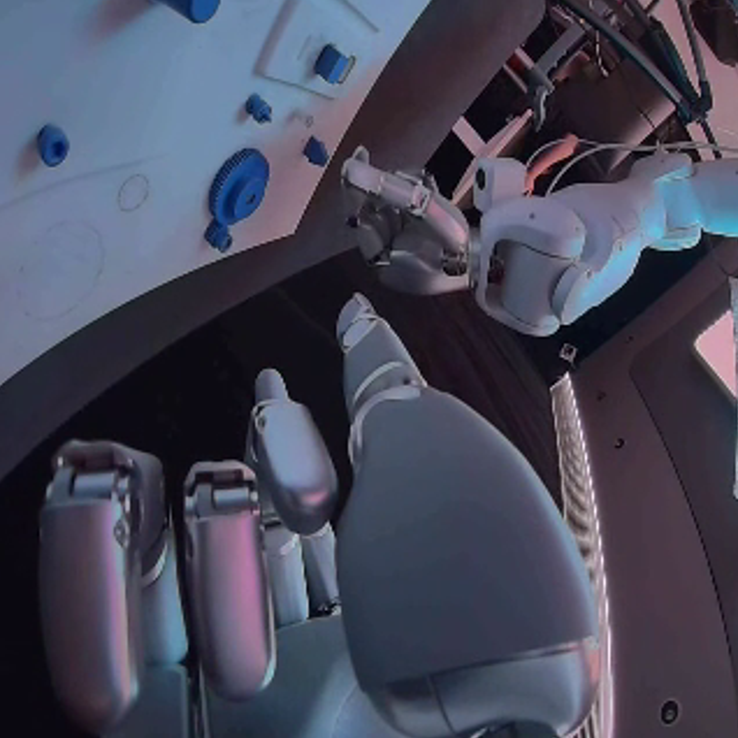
Query: Estimate the distance between the camera and the surface at (x=465, y=307). Answer in feet.
Result: approx. 6.4 feet
Query: How far off is the surface at (x=407, y=316) from the surface at (x=620, y=449)? Answer in feet.
Result: approx. 4.8 feet
Query: Of the surface at (x=620, y=449) and the surface at (x=268, y=133), which is a longer way from the camera?
Result: the surface at (x=620, y=449)
Query: What's the distance between the surface at (x=579, y=351) and the surface at (x=465, y=307)? Answer in feet.
Result: approx. 4.2 feet
Query: camera to the surface at (x=407, y=316) distance pls
Answer in feet.
Result: approx. 4.4 feet
